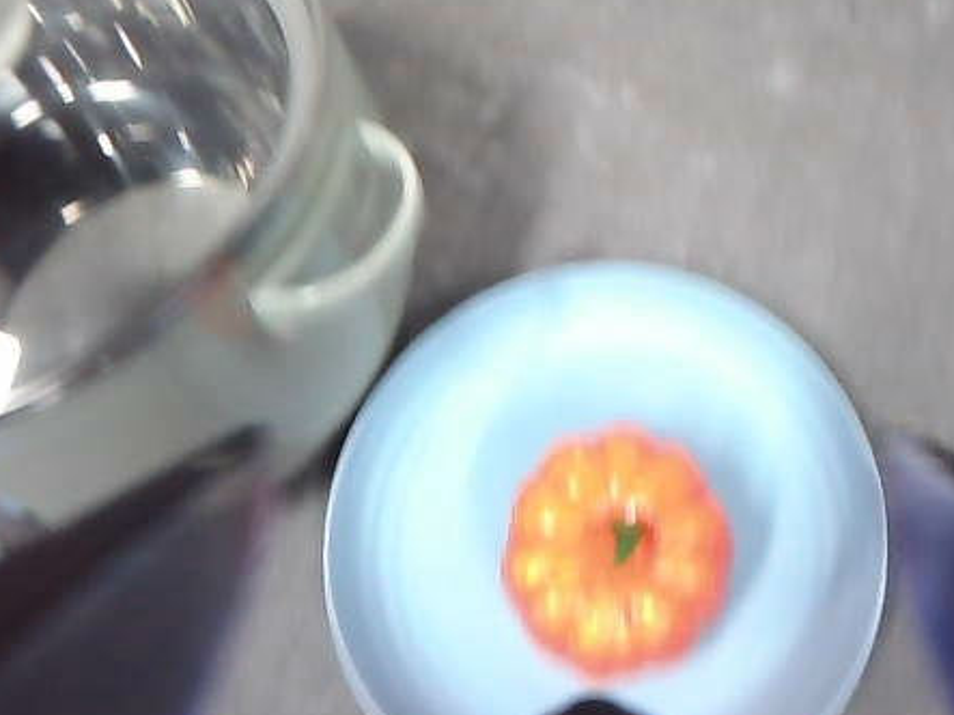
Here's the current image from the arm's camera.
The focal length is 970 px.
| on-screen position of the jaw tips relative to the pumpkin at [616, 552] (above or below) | Above. |
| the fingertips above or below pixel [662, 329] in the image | Below. |
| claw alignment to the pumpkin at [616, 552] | Right: 12 millimetres and down: 125 millimetres. |
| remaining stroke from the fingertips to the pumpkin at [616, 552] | 138 millimetres. |
